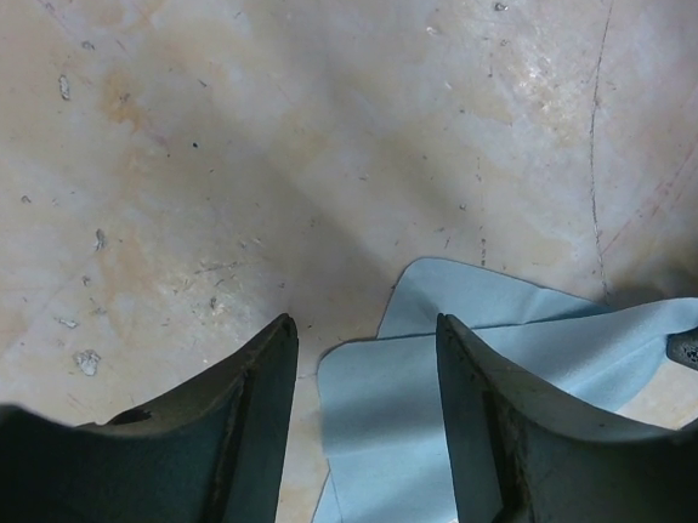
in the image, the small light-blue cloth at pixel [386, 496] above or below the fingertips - below
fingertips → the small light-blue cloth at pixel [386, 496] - 3 inches
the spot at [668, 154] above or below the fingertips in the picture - above
